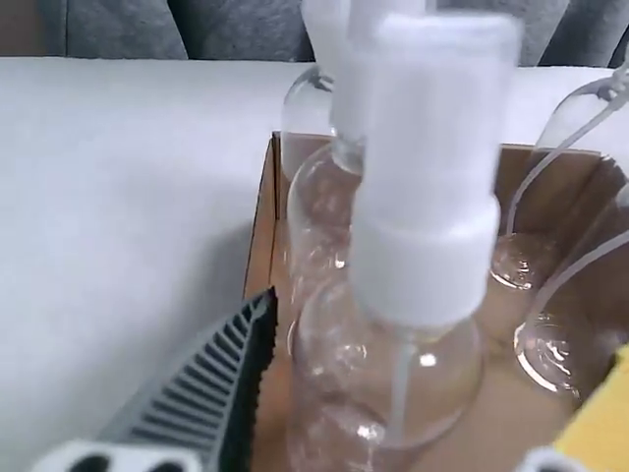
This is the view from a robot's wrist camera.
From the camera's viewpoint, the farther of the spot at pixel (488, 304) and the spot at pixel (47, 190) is the spot at pixel (47, 190).
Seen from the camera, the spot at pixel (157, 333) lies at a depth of 20.9 cm.
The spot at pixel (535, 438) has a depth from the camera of 17.9 cm.
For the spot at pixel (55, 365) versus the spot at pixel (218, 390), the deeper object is the spot at pixel (55, 365).
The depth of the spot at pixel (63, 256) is 23.8 cm.
